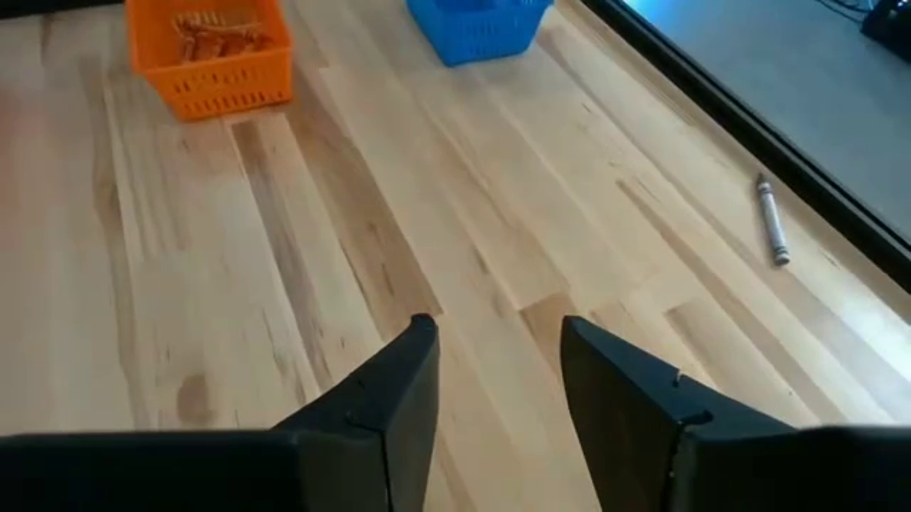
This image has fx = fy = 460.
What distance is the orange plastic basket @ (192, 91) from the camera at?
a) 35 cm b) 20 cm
a)
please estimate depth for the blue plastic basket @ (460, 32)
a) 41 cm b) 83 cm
a)
